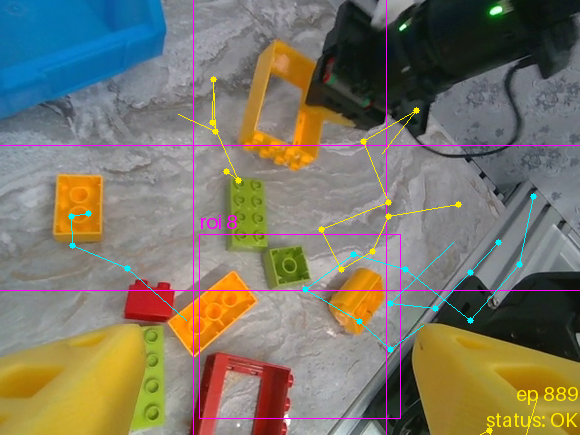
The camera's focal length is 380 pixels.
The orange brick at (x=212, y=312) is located 21 centimetres from the end effector's fingertips.
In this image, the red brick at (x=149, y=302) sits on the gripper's left.
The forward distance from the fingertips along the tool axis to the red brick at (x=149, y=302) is 14 centimetres.
